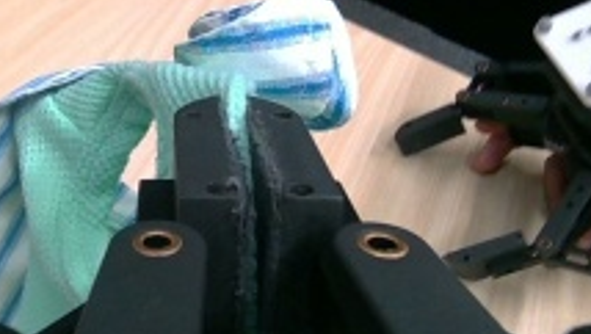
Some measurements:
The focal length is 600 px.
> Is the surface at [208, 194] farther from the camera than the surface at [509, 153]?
No.
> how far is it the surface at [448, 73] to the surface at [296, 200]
16.3 in.
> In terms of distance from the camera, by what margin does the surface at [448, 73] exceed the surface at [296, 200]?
15.4 in.
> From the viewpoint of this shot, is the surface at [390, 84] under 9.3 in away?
No.
